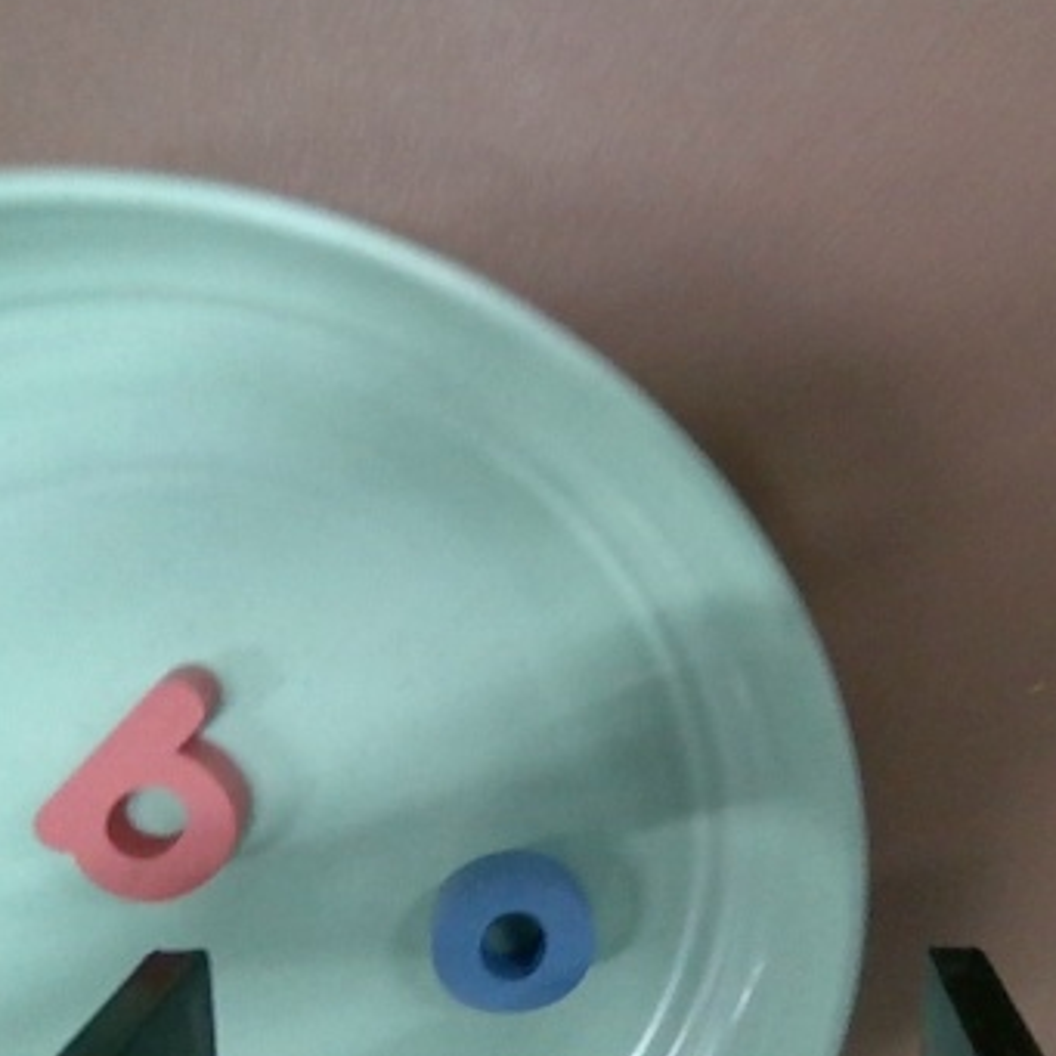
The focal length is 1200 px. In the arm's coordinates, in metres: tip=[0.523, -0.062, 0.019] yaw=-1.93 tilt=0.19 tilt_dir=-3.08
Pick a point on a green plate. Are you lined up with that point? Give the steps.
Green plate: pixel (13, 444)
Where the gripper would land: (570, 903)
Gap right in the picture ≈ -0.073 m
Gap up in the picture ≈ 0.072 m
Picture right, in the arm's axes = (cos(yaw), sin(yaw)) = (cos(-1.93), sin(-1.93)) = (-0.352, -0.936)
Picture up, in the arm's axes = (-sin(yaw), cos(yaw)) = (0.936, -0.352)
Move = gap right × picture right + gap up × picture up = -0.073 × (-0.352, -0.936) + 0.072 × (0.936, -0.352) = (0.093, 0.043) m
Goal = tip + move = (0.523, -0.062) + (0.093, 0.043) = (0.616, -0.019) m
Distance to move = √(0.093² + 0.043²) = 0.102 m
Lined up (within 0.02 m)? 0.102 ≥ 0.02, so no
